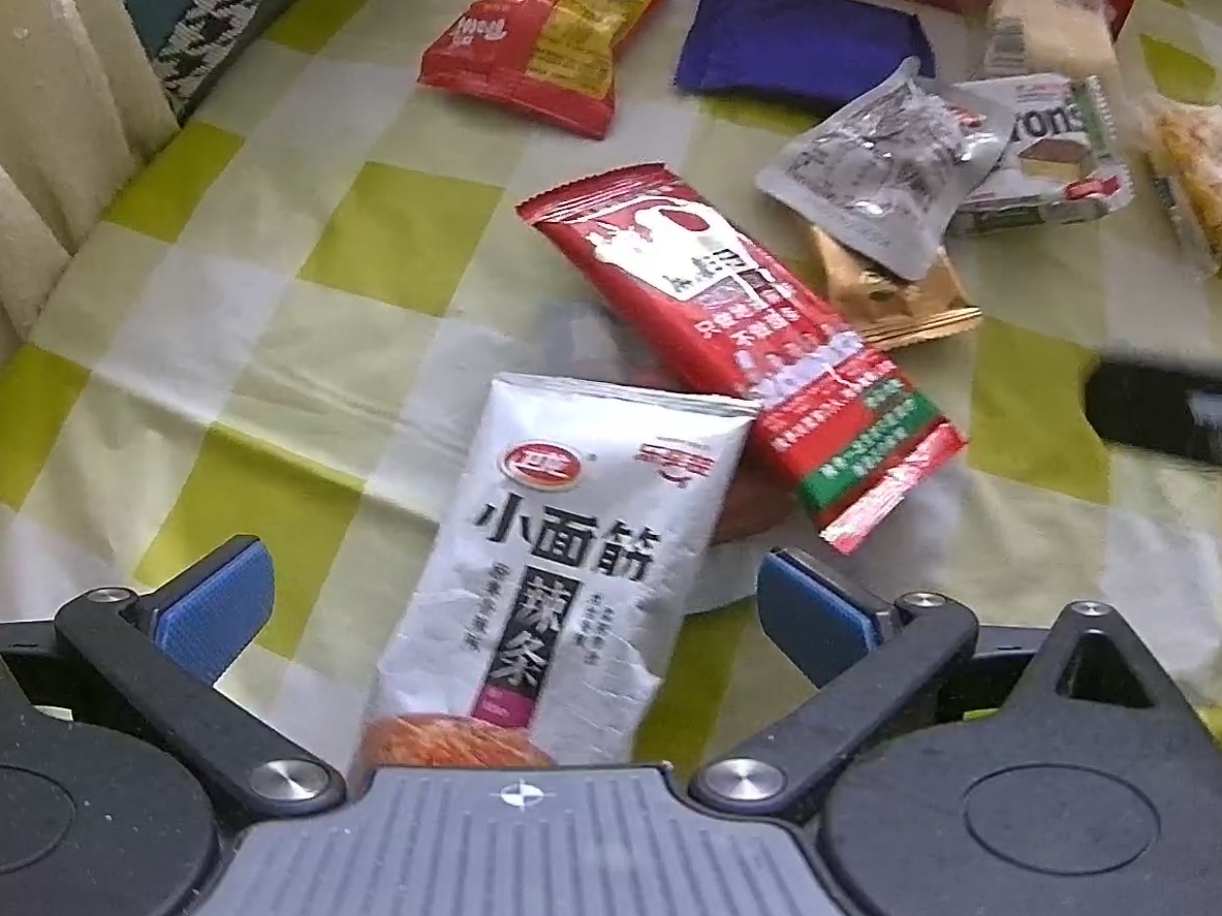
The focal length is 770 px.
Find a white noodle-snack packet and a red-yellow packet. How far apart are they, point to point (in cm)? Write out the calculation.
White noodle-snack packet: at (573, 576), depth ≈ 17.8 cm
Red-yellow packet: at (538, 43), depth ≈ 27.8 cm
Difference in the image plane ≈ 17.5 cm
Depth difference = 27.8 − 17.8 = 10.0 cm
Total distance = √(difference in the image plane² + depth difference²) = √(17.5² + 10.0²) = 20.2 cm
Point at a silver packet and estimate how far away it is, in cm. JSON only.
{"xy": [873, 175], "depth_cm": 23.3}
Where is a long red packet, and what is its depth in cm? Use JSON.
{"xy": [739, 338], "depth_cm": 20.5}
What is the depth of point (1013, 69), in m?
0.24
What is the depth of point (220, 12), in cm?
26.3
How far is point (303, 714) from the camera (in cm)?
18.7
